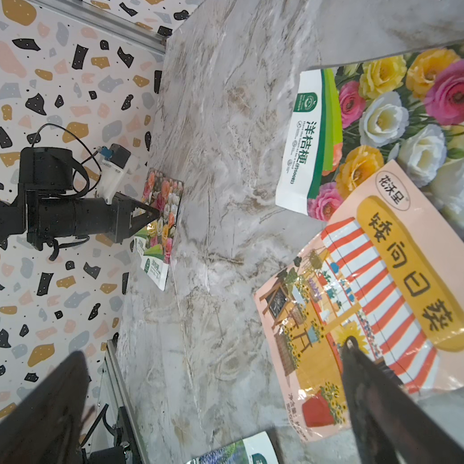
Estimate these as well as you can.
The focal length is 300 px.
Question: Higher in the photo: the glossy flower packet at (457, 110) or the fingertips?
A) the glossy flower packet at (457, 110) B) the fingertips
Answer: A)

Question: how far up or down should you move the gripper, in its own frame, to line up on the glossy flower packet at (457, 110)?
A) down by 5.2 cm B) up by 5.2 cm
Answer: B)

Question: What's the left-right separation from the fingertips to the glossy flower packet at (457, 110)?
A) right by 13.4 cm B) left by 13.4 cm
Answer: A)

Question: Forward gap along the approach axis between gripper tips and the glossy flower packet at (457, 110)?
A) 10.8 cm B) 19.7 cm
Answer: A)

